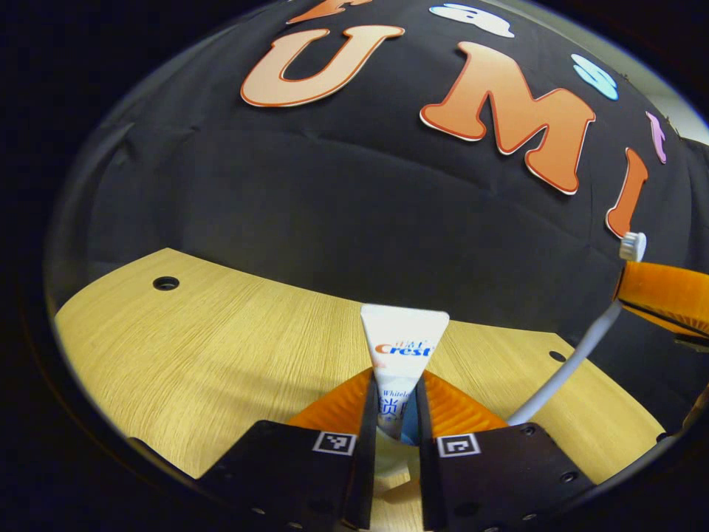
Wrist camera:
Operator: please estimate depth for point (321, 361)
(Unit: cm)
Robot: 28.9 cm
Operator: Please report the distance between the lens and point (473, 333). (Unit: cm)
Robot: 43.5 cm
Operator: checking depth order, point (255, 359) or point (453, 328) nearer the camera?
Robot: point (255, 359)
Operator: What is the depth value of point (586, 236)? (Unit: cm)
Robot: 36.5 cm
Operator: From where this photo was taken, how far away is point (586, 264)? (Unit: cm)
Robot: 39.3 cm
